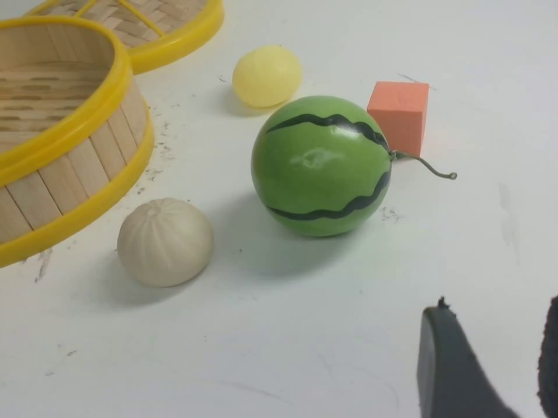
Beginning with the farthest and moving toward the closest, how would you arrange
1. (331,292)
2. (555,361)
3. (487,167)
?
(487,167)
(331,292)
(555,361)

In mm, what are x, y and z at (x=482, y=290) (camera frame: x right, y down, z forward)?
(102, 41, 262)

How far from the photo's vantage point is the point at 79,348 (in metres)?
0.272

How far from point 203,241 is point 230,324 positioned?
0.047 metres

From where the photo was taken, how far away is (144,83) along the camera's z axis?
1.528 ft

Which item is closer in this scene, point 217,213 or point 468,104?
point 217,213

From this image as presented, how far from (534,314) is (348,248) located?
0.099 metres

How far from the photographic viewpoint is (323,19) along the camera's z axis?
1.670 feet

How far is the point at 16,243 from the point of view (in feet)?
1.040

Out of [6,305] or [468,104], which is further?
[468,104]

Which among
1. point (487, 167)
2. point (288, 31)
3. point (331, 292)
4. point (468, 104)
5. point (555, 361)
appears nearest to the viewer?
point (555, 361)

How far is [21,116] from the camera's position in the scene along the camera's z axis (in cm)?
39.1

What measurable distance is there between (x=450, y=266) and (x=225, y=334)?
12.3cm

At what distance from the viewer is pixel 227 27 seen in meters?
0.525

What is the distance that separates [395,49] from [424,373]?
1.317ft

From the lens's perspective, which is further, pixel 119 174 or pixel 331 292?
pixel 119 174

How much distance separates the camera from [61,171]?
31.0 centimetres

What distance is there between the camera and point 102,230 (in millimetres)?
335

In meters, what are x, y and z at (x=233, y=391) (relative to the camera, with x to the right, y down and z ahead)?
(-0.021, 0.084, 0.242)

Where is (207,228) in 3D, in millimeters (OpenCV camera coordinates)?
(-39, 11, 290)

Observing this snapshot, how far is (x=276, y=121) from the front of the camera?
26.4cm

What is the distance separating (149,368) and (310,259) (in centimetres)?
10.1

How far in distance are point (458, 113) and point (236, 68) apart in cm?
16.6
